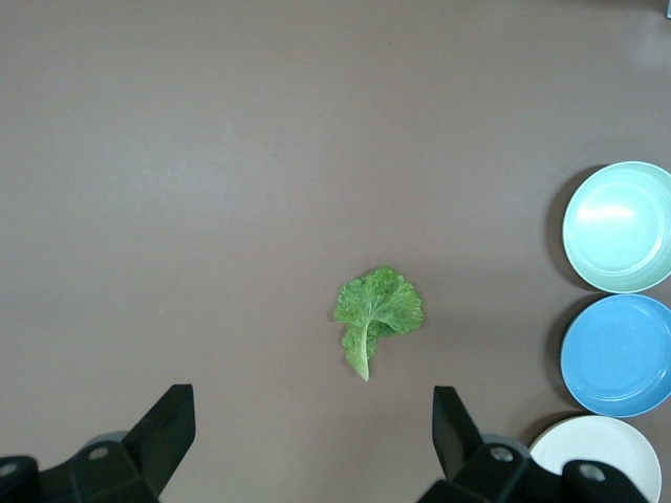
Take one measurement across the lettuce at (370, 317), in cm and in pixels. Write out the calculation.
Actual span ≈ 13.9 cm
Edges: (343, 345), (406, 281)
Span in pixels = √((406 − 343)² + (345 − 281)²) = 90 px
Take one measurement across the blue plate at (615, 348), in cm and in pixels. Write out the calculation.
Actual span ≈ 19.3 cm
Edges: (615, 296), (615, 416)
Span in pixels = 416 − 296 = 120 px
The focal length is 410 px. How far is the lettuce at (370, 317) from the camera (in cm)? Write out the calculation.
Distance = focal length × actual span ÷ span in pixels = 410 × 13.9 ÷ 90 = 63.3 cm
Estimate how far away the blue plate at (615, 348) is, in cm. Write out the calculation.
Distance = focal length × actual span ÷ span in pixels = 410 × 19.3 ÷ 120 = 65.9 cm
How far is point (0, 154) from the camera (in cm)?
59.3
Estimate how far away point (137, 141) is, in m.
0.597
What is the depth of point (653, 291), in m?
0.640
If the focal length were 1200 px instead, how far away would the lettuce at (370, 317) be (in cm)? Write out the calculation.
Distance = focal length × actual span ÷ span in pixels = 1200 × 13.9 ÷ 90 = 185.3 cm
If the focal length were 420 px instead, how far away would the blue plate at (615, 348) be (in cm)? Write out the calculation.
Distance = focal length × actual span ÷ span in pixels = 420 × 19.3 ÷ 120 = 67.5 cm
